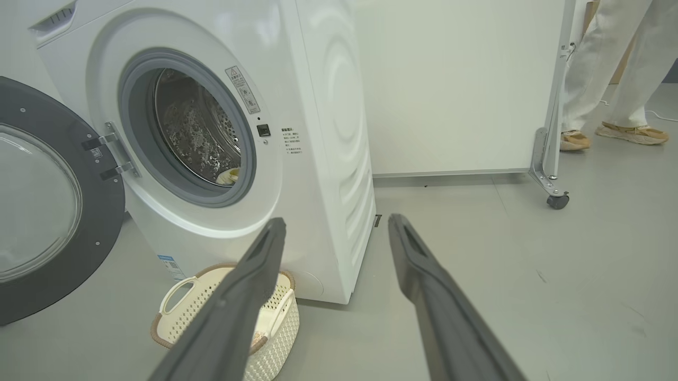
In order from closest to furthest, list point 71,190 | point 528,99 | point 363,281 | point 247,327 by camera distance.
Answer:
point 247,327 < point 71,190 < point 363,281 < point 528,99

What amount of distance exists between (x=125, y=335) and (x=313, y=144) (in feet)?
2.518

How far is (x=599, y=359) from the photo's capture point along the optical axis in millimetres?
469

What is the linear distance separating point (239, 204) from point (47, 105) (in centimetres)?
40.2

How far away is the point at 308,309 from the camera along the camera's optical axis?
0.681 m

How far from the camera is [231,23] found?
0.383 m

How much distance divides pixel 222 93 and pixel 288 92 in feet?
0.448

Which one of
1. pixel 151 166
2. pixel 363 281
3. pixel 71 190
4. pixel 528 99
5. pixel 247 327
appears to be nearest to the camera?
pixel 247 327

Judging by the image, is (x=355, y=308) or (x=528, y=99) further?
(x=528, y=99)

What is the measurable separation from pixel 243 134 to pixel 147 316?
0.663 m

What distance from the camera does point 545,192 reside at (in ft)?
3.216

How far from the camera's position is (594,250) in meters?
0.703

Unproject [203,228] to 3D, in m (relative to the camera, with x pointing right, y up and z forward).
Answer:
(-0.344, -0.096, 0.663)

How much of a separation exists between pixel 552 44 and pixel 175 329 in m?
1.341

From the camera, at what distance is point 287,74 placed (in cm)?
39.9

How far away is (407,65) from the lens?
3.082 ft

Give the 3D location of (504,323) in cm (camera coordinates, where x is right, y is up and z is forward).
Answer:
(36.3, -29.1, 56.8)

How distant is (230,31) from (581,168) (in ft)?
4.588

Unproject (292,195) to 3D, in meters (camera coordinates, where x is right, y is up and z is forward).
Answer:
(-0.090, -0.009, 0.516)

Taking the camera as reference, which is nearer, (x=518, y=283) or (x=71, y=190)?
(x=71, y=190)

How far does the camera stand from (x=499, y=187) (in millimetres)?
1070

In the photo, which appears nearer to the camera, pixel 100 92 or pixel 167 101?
pixel 100 92

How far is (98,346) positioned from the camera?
2.225 feet
